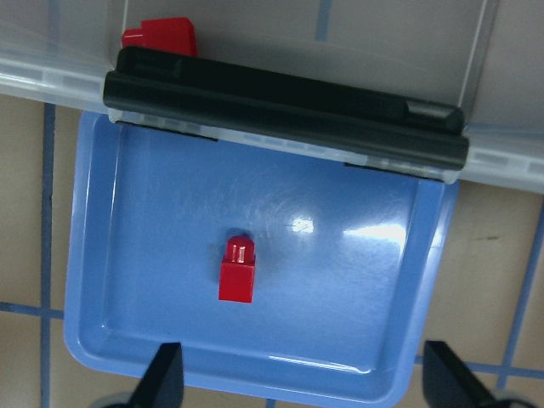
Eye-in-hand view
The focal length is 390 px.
Input: What's the minimum gripper opening that fits around the red block at pixel (236, 276) in centimeters?
Output: 3.0 cm
Input: The red block at pixel (236, 276), length end to end in centimeters?
Output: 6.0 cm
